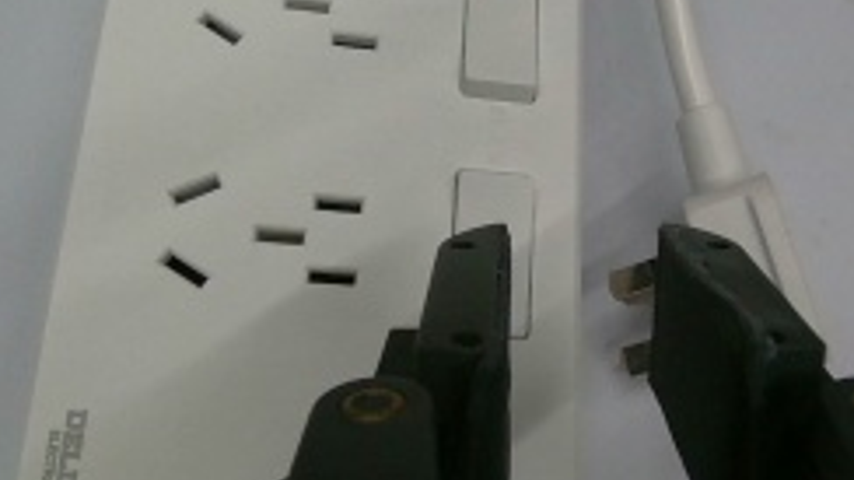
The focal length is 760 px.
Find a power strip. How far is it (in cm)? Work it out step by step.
Location: (320, 215)
Opposite edges: (70, 201), (574, 205)
Size in pixels = sqrt((574 - 70)^2 + (205 - 201)^2) = 504 px
True size: about 8.2 cm
Distance from the camera = focal length * true size / size in pixels = 760 * 8.2 / 504 = 12.4 cm
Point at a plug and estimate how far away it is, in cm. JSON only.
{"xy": [729, 208], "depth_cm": 12.9}
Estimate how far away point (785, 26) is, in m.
0.180
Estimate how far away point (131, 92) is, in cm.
12.6
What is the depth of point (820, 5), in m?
0.184
